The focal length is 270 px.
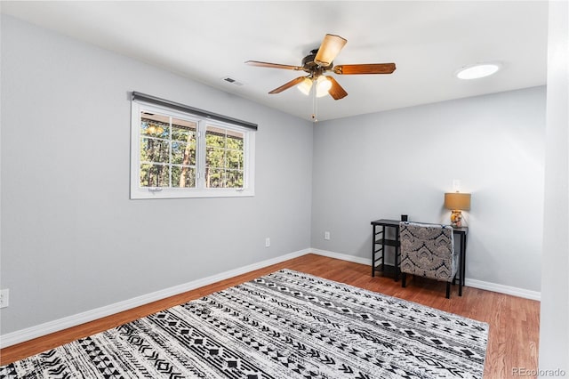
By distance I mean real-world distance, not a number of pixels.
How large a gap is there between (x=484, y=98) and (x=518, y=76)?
0.55 m

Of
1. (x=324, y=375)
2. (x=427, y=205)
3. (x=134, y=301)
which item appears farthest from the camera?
(x=427, y=205)

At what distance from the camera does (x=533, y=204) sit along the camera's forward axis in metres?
3.08

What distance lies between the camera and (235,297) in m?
2.88

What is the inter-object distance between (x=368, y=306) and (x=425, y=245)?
98 centimetres

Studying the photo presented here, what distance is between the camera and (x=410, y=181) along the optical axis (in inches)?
155

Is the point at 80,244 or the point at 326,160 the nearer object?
the point at 80,244

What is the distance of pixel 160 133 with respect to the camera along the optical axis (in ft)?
9.58

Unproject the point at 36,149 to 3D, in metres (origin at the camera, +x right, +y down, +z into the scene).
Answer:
(-1.92, -0.31, 2.10)

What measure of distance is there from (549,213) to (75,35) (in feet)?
10.3

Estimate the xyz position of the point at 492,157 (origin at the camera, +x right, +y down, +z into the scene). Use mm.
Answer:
(2553, -388, 3320)

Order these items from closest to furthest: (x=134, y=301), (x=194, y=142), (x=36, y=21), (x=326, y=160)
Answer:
(x=36, y=21) → (x=134, y=301) → (x=194, y=142) → (x=326, y=160)

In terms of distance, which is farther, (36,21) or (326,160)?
(326,160)

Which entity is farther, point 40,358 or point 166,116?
point 166,116

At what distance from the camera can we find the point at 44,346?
1991mm

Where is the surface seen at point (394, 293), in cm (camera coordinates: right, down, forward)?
(128, 121, 314)

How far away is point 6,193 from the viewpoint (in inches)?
77.7

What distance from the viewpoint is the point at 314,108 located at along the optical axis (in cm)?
408

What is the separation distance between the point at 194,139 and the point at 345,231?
2813 millimetres

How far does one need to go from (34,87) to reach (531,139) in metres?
4.87

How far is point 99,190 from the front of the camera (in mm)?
2418

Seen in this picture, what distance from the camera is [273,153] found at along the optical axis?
165 inches

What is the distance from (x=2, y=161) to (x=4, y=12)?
107 cm
